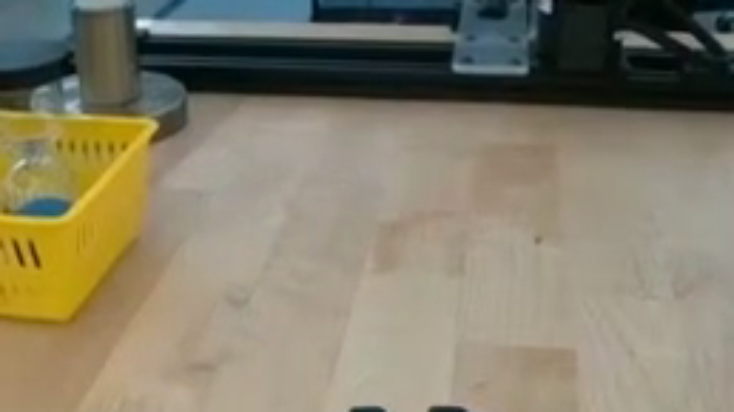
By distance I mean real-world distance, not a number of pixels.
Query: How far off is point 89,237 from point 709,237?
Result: About 11.7 in.
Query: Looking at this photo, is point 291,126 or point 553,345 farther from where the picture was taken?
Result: Point 291,126.
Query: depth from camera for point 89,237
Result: About 15.4 in.
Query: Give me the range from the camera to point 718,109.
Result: About 24.2 in.
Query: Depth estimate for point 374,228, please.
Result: About 18.6 in.
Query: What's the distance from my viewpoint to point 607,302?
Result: About 16.2 in.
